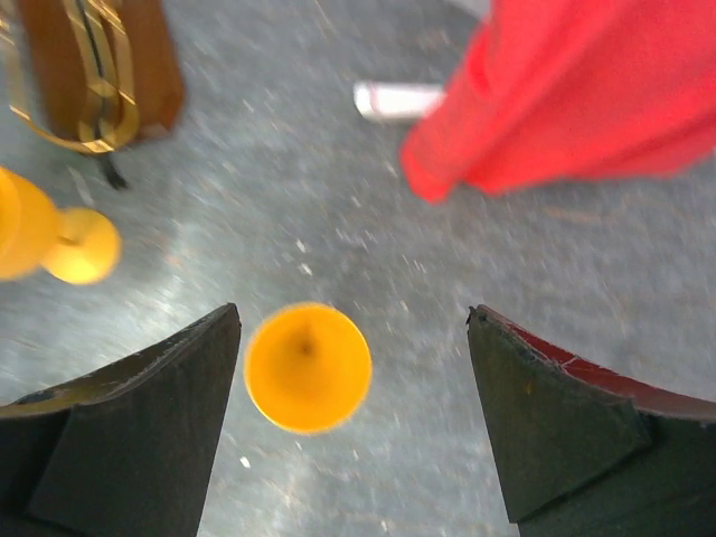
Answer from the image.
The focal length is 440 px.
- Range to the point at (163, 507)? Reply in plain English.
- The camera is separated from the point at (163, 507) by 91 millimeters.
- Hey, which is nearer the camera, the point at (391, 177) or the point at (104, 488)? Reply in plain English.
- Comparing how far the point at (391, 177) and the point at (104, 488) are from the camera, the nearer is the point at (104, 488).
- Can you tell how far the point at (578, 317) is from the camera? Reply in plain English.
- The point at (578, 317) sits 488 millimeters from the camera.
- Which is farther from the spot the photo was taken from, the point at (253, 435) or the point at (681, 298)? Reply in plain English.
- Between the point at (681, 298) and the point at (253, 435), the one that lies farther from the camera is the point at (681, 298).
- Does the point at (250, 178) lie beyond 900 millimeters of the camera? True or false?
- false
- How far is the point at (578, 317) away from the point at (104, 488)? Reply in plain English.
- The straight-line distance between the point at (578, 317) and the point at (104, 488) is 509 millimeters.
